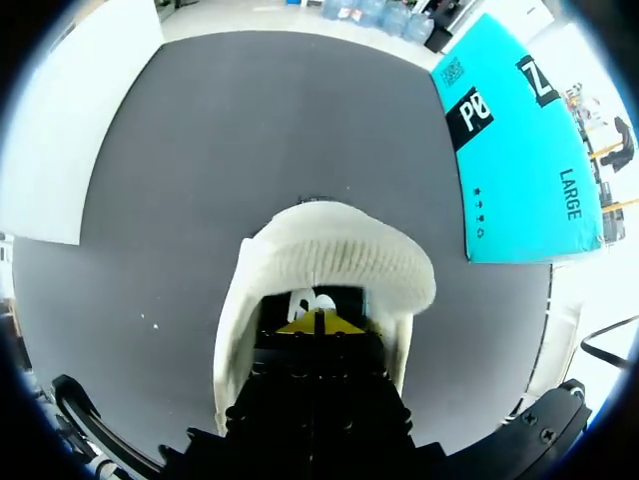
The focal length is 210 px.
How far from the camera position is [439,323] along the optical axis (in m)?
0.172

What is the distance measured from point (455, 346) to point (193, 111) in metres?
0.359

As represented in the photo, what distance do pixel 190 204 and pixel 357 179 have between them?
13.6cm

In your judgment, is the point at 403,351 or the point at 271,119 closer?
the point at 403,351

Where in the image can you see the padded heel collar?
(339, 250)

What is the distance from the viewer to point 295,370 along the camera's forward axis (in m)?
0.067

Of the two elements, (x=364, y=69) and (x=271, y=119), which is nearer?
(x=271, y=119)

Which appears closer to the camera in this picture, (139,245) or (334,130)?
(139,245)

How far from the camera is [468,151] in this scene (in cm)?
17.8

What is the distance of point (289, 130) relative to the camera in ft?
0.535

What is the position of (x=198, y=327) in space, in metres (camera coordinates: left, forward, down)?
(0.092, 0.129, 0.069)

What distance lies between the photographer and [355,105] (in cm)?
18.1

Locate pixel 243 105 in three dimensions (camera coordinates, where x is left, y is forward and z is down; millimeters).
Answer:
(71, 157, -119)

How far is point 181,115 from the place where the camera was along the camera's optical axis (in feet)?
0.472

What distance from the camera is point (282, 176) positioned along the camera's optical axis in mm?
157

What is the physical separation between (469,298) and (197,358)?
26.9cm

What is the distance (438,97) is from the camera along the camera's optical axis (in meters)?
0.214

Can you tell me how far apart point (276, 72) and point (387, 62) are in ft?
0.513
